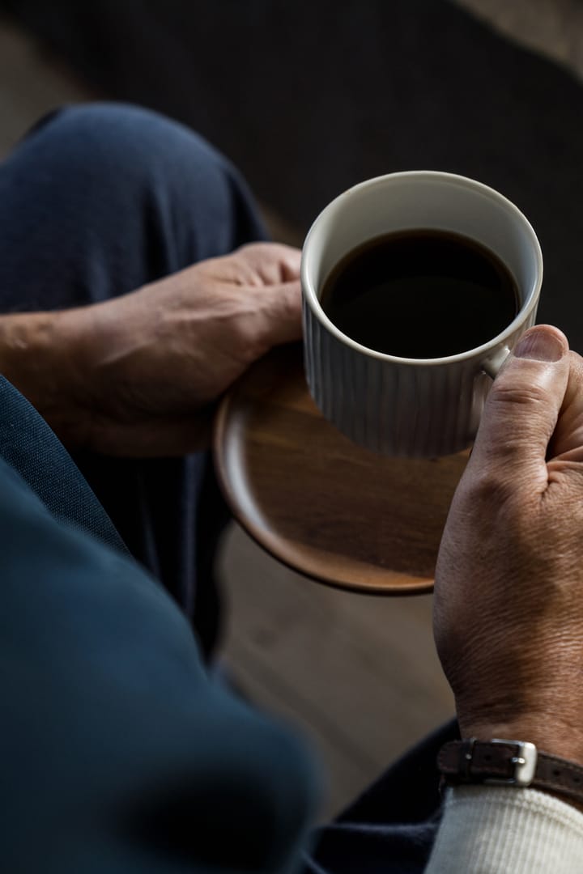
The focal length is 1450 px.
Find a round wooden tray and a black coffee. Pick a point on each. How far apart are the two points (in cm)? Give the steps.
Round wooden tray: pixel (328, 487), depth: about 56.6 cm
Black coffee: pixel (421, 294), depth: about 52.5 cm
Gap in the image plane: about 7.9 cm
Depth gap = 56.6 - 52.5 = 4.1 cm
Straight-line distance = sqrt(gap in the image plane^2 + depth gap^2) = sqrt(7.9^2 + 4.1^2) = 8.9 cm
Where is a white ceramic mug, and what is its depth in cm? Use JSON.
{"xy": [393, 380], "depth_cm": 48.4}
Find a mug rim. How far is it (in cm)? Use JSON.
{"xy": [397, 358], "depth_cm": 47.5}
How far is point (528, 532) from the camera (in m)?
0.45
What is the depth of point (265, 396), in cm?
59.0
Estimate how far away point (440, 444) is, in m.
0.52
